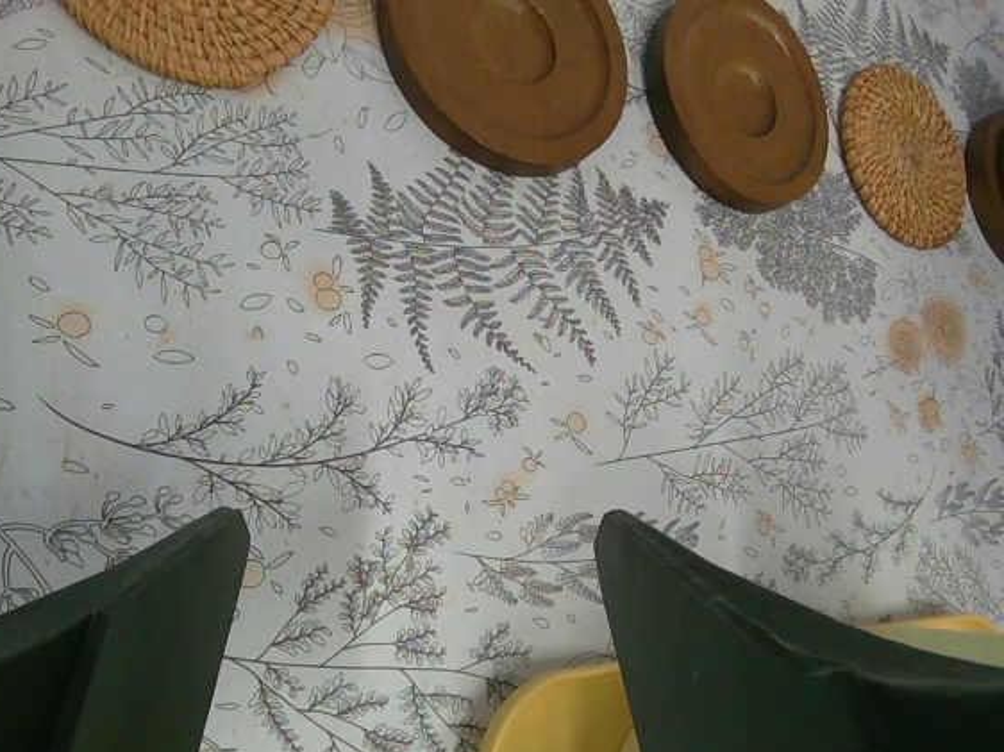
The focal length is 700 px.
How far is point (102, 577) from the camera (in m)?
0.104
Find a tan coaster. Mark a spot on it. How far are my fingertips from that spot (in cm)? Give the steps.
Where the fingertips would meet: at (419, 525), depth ~ 14.9 cm
Tan coaster: at (903, 147), depth ~ 38.4 cm
Ahead = object depth - fingertip depth = 38.4 - 14.9 = 23.5 cm
Right of the fingertips ~ 26.4 cm
Down from the fingertips ~ -18.2 cm
Straight-line distance = sqrt(ahead**2 + right**2 + down**2) = sqrt(23.5**2 + 26.4**2 + (-18.2)**2) = 39.8 cm
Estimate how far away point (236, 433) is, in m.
0.216
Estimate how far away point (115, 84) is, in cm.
21.4
